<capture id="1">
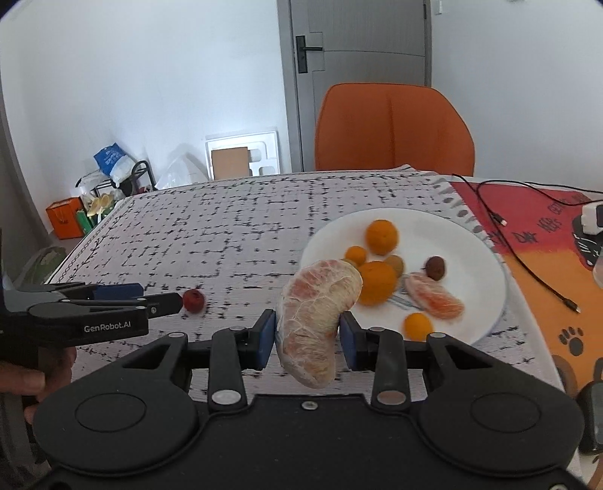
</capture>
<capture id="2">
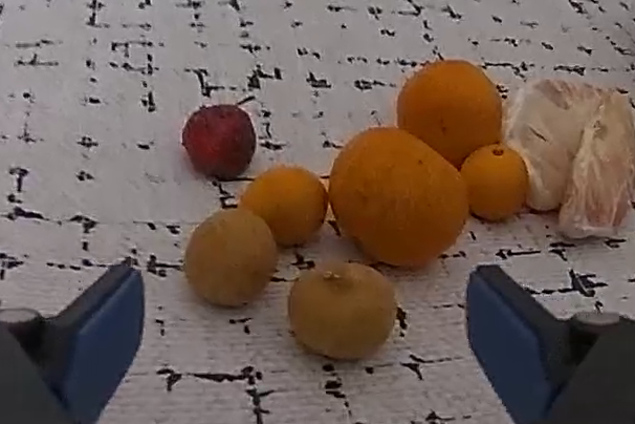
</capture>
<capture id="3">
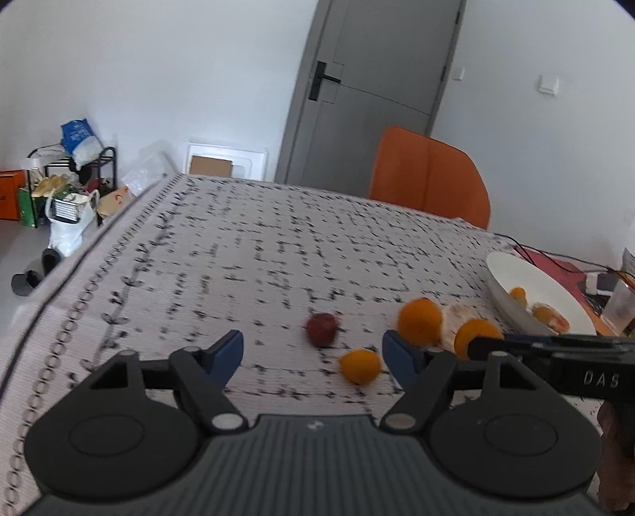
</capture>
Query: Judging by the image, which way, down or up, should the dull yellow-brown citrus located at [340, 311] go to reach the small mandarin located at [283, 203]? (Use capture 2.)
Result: up
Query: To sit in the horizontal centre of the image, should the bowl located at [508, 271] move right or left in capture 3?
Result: left
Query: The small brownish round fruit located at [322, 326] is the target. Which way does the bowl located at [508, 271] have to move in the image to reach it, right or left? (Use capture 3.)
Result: left
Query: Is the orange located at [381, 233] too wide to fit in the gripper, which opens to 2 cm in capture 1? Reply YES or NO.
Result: YES
